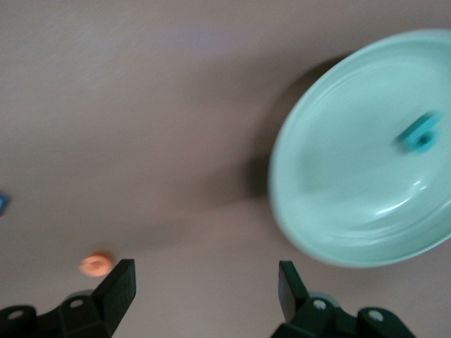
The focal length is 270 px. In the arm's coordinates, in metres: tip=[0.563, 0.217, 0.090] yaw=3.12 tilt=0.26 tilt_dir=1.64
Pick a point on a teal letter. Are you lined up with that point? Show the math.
Teal letter: at (417, 134)
Going straight down, the gripper lands at: (211, 197)
Offset right in the image ≈ 0.172 m
Offset up in the image ≈ 0.060 m
Image right, in the arm's axes = (cos(yaw), sin(yaw)) = (cos(3.12), sin(3.12)) = (-1.000, 0.022)
Image up, in the arm's axes = (-sin(yaw), cos(yaw)) = (-0.022, -1.000)
Move = offset right · image right + offset up · image up = 0.172 · (-1.000, 0.022) + 0.060 · (-0.022, -1.000) = (-0.173, -0.056) m
Goal = tip + move = (0.563, 0.217) + (-0.173, -0.056) = (0.390, 0.161) m
Distance to move = √((-0.173)² + (-0.056)²) = 0.182 m
Lined up (within 0.02 m)? 0.182 ≥ 0.02, so no
